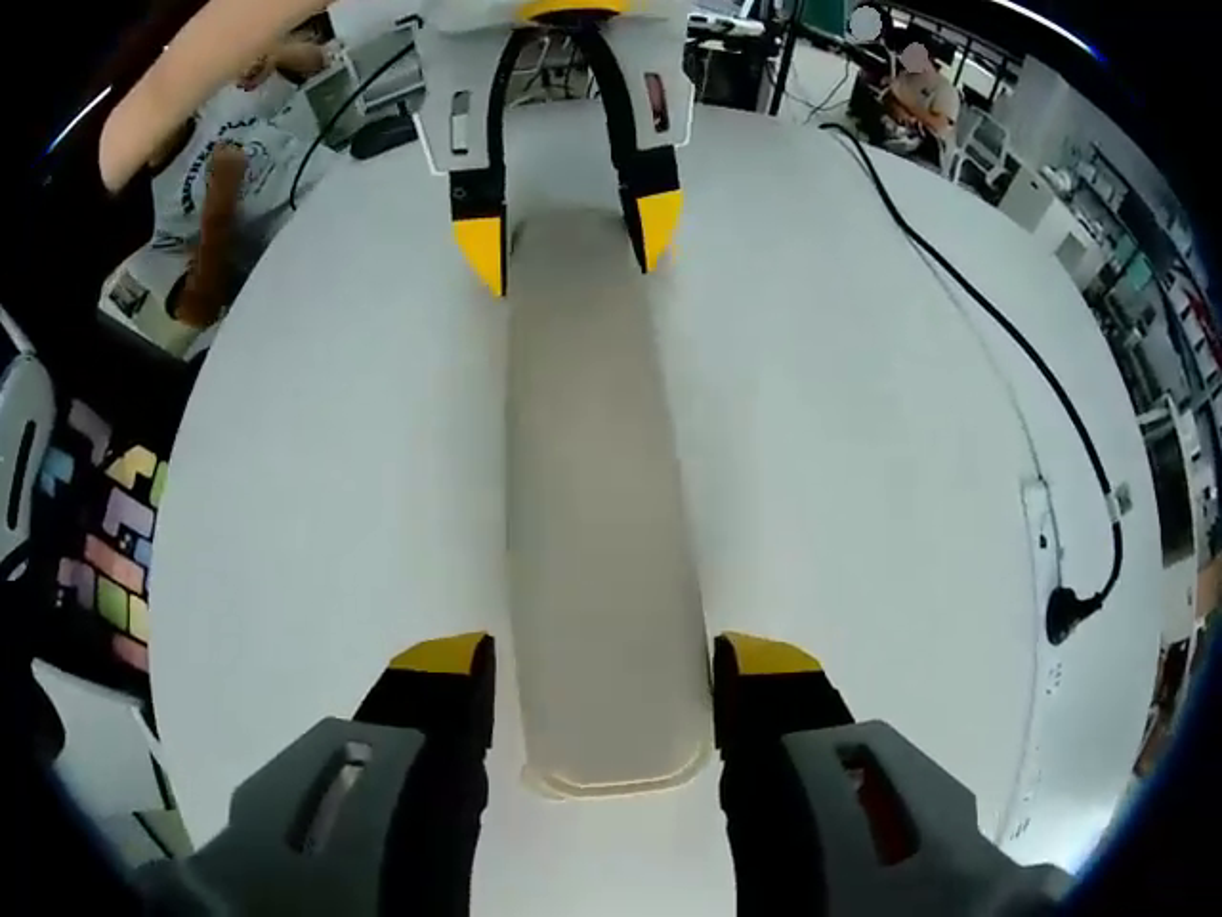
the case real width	51 mm
